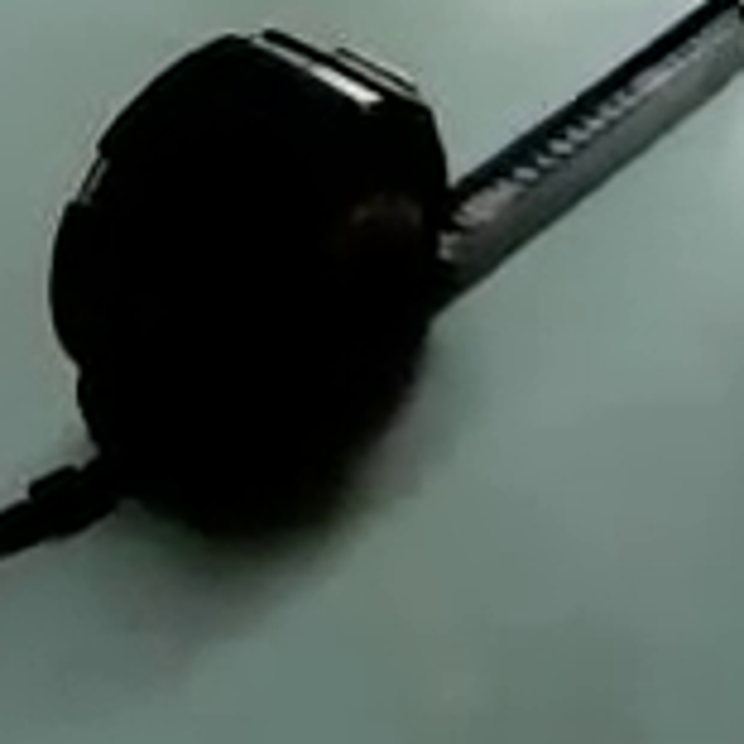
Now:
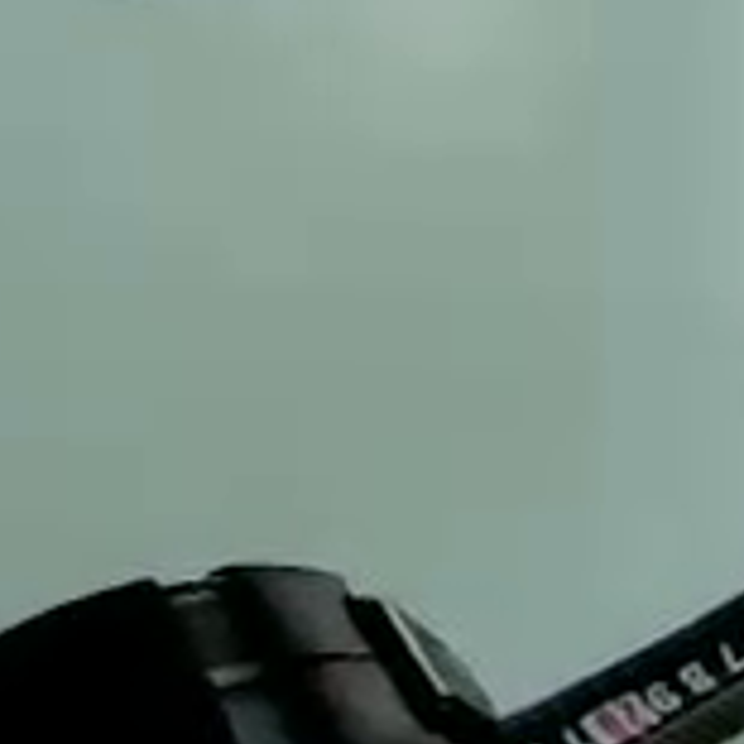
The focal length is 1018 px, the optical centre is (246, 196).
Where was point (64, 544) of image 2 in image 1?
[36, 195]
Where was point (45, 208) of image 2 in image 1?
out of view
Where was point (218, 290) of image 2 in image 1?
[73, 23]
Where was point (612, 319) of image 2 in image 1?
out of view
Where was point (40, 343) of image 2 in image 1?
out of view
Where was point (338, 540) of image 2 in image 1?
hidden
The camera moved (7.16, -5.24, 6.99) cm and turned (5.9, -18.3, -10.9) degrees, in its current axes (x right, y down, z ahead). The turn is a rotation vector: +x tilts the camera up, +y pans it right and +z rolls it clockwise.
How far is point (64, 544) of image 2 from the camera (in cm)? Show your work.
Same point in image 1: (36, 195)
Lens distortion: too large to triangulate
Depth ≈ 21.9 cm
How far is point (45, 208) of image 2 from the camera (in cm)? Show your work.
Same point in image 1: out of view, so can't triangulate
Depth ≈ 33.1 cm
